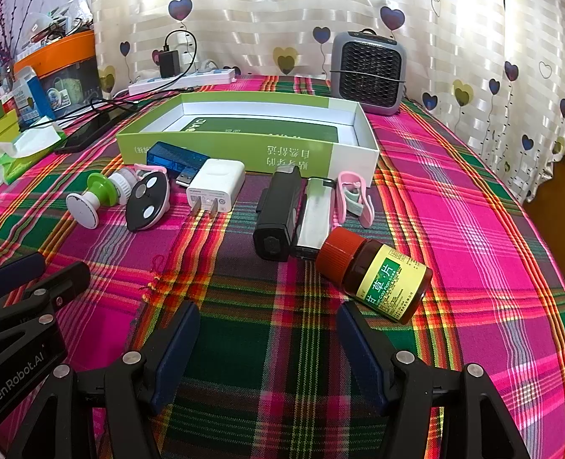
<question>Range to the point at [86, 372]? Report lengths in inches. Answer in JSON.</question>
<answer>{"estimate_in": 2.2}</answer>
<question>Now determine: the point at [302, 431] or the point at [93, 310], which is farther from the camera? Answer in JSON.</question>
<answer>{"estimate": "point at [93, 310]"}</answer>
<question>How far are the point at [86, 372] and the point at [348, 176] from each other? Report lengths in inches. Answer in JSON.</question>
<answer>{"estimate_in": 7.7}</answer>
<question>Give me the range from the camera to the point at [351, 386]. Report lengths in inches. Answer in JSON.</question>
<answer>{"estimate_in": 3.8}</answer>
